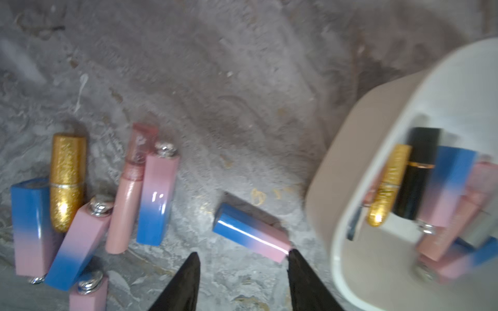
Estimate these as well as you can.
For a straight-on approach to the white rounded plastic storage box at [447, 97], shift the end effector 0.164m right and 0.066m up.
From the lens, the white rounded plastic storage box is about 0.141m away.
